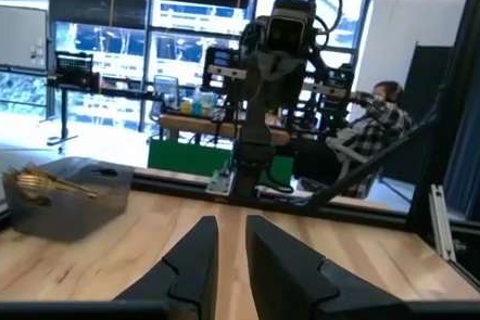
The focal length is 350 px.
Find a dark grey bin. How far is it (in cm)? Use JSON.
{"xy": [63, 220], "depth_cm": 52.8}
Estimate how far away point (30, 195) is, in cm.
52.7
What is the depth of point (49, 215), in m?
0.529
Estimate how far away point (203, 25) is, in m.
4.021
